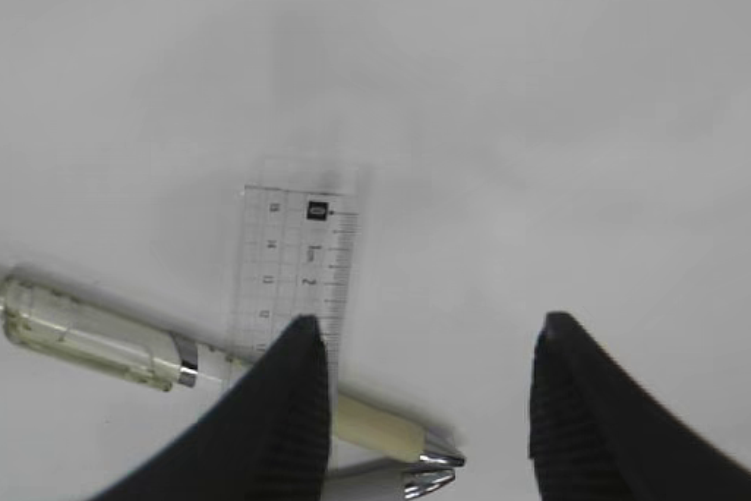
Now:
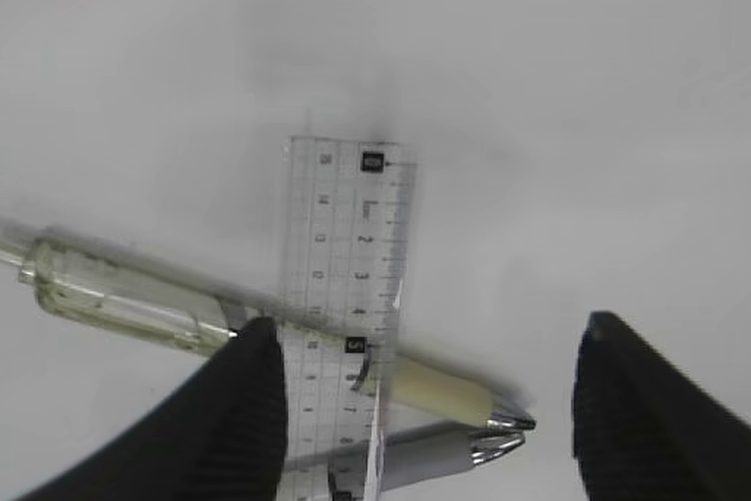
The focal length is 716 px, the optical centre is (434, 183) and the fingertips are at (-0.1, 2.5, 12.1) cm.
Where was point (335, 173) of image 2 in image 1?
[283, 220]
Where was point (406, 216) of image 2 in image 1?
[347, 261]
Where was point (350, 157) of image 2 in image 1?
[297, 206]
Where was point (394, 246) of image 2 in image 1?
[336, 289]
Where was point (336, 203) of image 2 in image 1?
[283, 247]
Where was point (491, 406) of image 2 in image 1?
[423, 443]
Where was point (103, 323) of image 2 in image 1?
[64, 355]
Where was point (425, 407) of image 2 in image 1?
[362, 443]
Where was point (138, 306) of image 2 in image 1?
[97, 341]
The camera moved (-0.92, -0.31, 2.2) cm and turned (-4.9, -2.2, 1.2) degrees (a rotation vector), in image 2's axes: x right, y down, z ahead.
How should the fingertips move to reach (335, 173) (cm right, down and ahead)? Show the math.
In image 1: (283, 220)
Lens distortion: small
Without the rotation = (283, 220) rotated by (4.9, 2.2, -1.2) degrees = (312, 162)
Parallax in x = 312 - 335 = -23 px
Pixels from centre = 312 - 434 = -122 px
Depth = (focal length × move right - pixels from centre × move ahead) / parallax = (716 × (-0.92) - (-122) × 2.2) / (-23) = (-658.72 - (-268.4)) / (-23) = -390.32 / (-23) = 17.0 cm
Right of the camera = (x - centre x) × depth / focal length = (335 - 434) × 17.0 / 716 = -2.4 cm
Down from the camera = (y - centre y) × depth / focal length = (173 - 183) × 17.0 / 716 = -0.2 cm
From the fingertips = (right, down, depth) - fingertips = (-2.4, -0.2, 17.0) - (-0.1, 2.5, 12.1) = (-2.3, -2.7, 4.9) cm
Is that point where the fingertips would close? no
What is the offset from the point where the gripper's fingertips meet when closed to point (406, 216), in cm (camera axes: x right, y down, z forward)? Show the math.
In image 1: (347, 261)
Lens distortion: small
Without the rotation = (347, 261) rotated by (4.9, 2.2, -1.2) degrees = (376, 201)
Parallax in x = 376 - 406 = -30 px
Pixels from centre = 376 - 434 = -58 px
Depth = (focal length × move right - pixels from centre × move ahead) / parallax = (716 × (-0.92) - (-58) × 2.2) / (-30) = (-658.72 - (-127.6)) / (-30) = -531.12 / (-30) = 17.7 cm
Right of the camera = (x - centre x) × depth / focal length = (406 - 434) × 17.7 / 716 = -0.7 cm
Down from the camera = (y - centre y) × depth / focal length = (216 - 183) × 17.7 / 716 = 0.8 cm
From the fingertips = (right, down, depth) - fingertips = (-0.7, 0.8, 17.7) - (-0.1, 2.5, 12.1) = (-0.6, -1.7, 5.6) cm
Is that point where the fingertips would close? no
